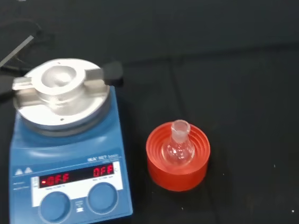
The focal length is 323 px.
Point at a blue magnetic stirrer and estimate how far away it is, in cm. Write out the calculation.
Pixel: (67, 147)
Endpoints: (10, 146), (122, 138)
Size in pixels = √((122 − 10)² + (146 − 138)²) = 112 px
Actual size ≈ 15.8 cm
Distance from the camera = focal length × actual size / size in pixels = 323 × 15.8 / 112 = 45.6 cm
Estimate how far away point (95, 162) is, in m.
0.46
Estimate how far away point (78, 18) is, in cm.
80.3
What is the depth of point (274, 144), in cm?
54.1
